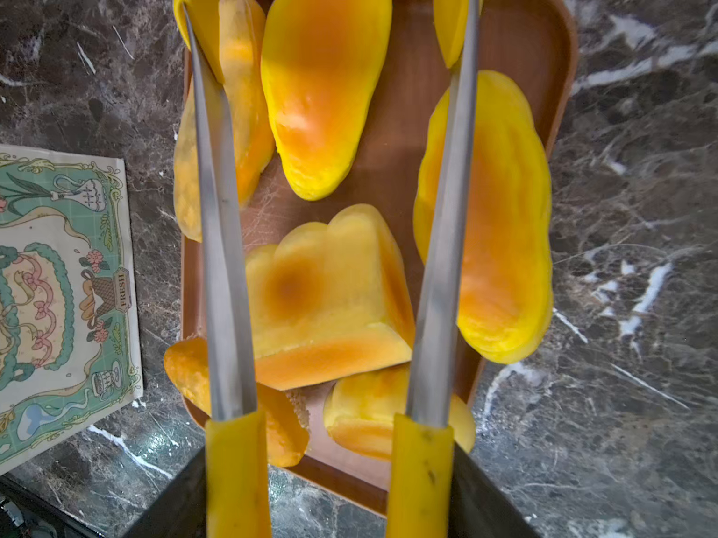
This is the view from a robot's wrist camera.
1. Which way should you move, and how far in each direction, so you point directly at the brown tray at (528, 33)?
right: 3.8 inches; up: 4.7 inches
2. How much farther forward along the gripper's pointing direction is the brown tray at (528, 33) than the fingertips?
4.9 inches
